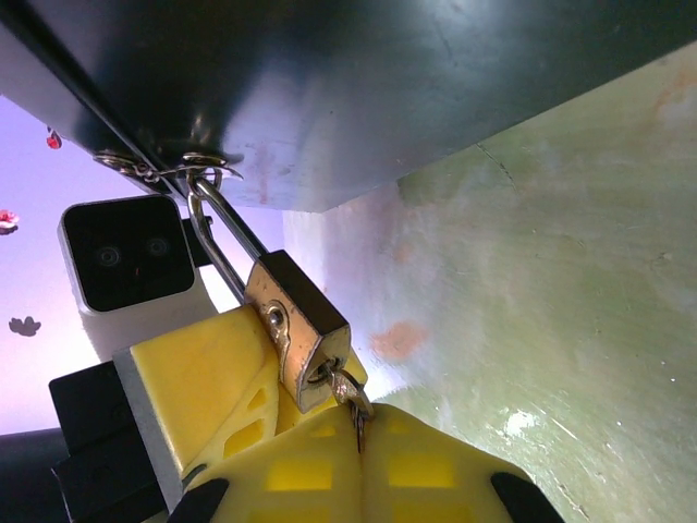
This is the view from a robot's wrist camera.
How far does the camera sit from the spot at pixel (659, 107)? 7.6 cm
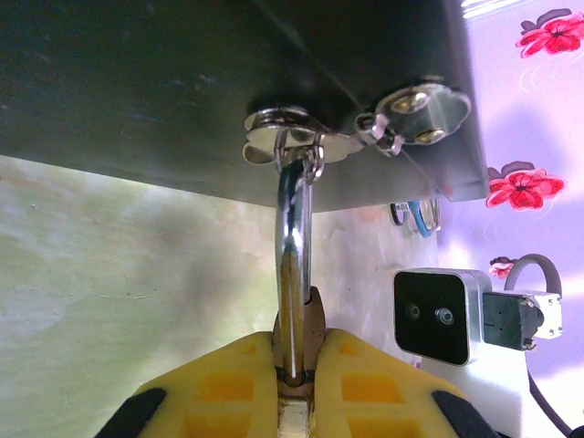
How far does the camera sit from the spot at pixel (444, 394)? 6.2 cm
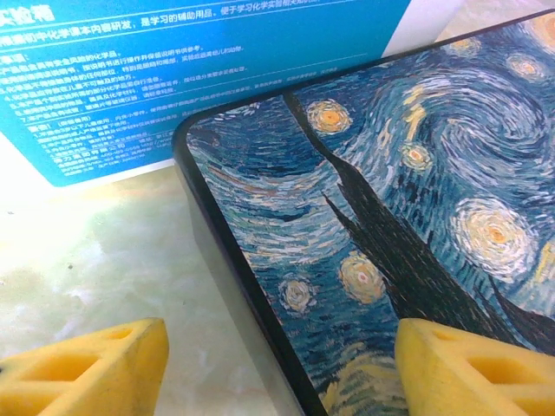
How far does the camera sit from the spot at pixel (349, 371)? 9.1 cm
